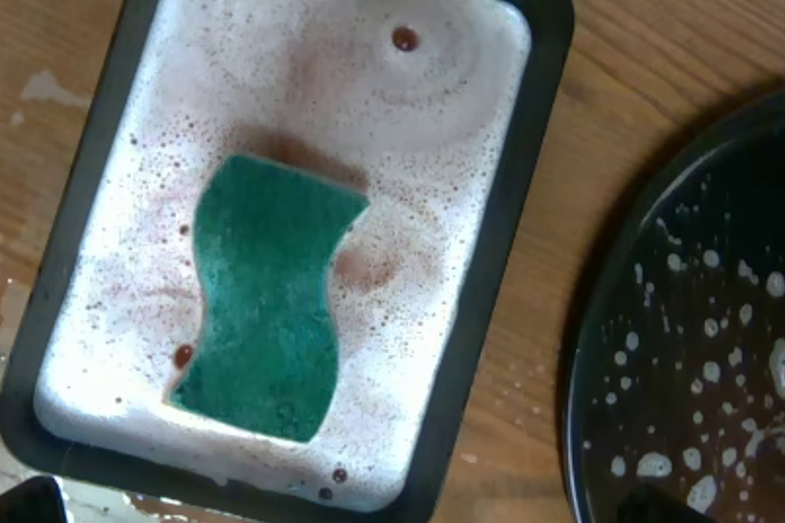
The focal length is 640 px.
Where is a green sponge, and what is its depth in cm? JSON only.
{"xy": [278, 217], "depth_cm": 27.7}
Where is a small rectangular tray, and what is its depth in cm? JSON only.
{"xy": [55, 416], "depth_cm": 27.3}
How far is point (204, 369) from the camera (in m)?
0.274
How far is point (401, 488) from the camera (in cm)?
30.1
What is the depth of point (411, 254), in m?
0.306
